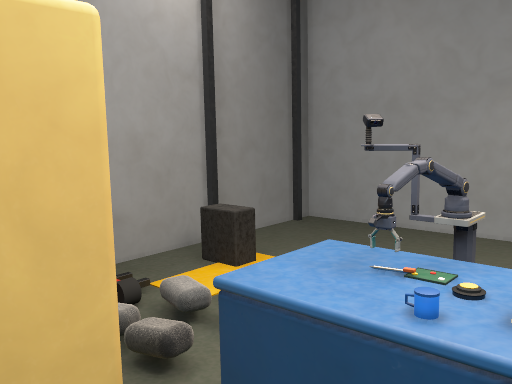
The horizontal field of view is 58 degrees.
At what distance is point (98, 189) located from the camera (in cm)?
160.7

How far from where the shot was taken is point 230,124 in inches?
246.62

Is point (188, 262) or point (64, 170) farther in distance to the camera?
point (188, 262)

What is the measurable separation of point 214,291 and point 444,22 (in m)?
4.53

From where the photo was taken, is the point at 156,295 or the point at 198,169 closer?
the point at 156,295

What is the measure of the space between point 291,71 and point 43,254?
20.173 ft

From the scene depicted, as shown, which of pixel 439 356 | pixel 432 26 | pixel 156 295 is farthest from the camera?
pixel 432 26

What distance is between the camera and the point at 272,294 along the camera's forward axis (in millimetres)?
1608

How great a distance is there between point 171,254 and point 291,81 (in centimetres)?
334.7

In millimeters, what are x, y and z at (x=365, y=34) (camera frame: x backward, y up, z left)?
(-6718, 2273, -1580)

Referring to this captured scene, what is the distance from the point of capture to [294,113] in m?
7.17

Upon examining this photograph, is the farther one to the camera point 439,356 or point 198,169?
point 198,169

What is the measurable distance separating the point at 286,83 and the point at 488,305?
5978 mm

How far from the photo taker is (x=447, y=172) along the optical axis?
79.31 inches

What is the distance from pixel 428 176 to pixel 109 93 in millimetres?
3827

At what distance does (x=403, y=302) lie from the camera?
1.49 m

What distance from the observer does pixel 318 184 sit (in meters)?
7.56

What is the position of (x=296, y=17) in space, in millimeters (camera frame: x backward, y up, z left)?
(-6956, 2608, -605)

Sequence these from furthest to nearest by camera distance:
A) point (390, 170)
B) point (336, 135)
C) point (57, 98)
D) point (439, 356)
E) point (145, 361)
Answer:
point (336, 135) > point (390, 170) > point (145, 361) > point (57, 98) > point (439, 356)

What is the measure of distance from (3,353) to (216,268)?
3422 mm

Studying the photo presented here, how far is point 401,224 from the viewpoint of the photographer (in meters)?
6.66

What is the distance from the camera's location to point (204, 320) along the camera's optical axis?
11.530 ft

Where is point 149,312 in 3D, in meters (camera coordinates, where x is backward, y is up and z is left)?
(-3.696, -0.957, 0.846)
